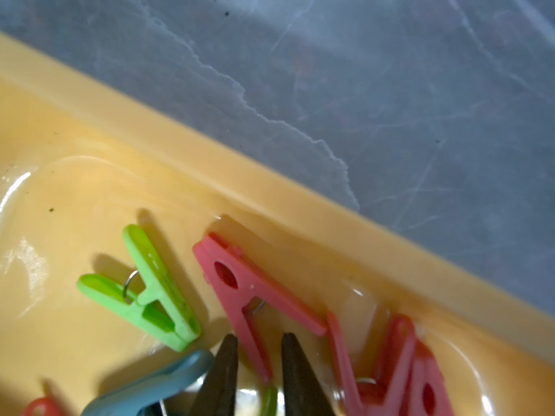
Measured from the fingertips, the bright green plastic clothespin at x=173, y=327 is 32 millimeters away.
